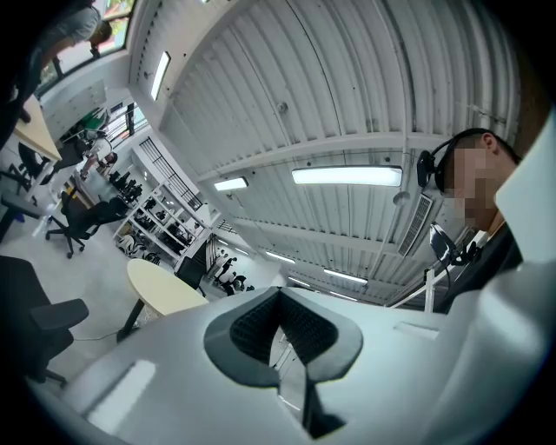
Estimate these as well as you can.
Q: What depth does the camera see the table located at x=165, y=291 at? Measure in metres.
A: ~0.989 metres
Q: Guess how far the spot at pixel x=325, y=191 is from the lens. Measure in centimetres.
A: ~199.9 centimetres
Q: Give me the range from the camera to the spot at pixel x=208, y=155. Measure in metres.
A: ~2.700 metres
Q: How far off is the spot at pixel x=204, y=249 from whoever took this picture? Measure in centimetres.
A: ~731.4 centimetres
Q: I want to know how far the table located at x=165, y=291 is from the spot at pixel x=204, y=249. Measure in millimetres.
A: ~7228 millimetres
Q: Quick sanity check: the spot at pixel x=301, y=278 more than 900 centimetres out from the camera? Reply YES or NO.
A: NO
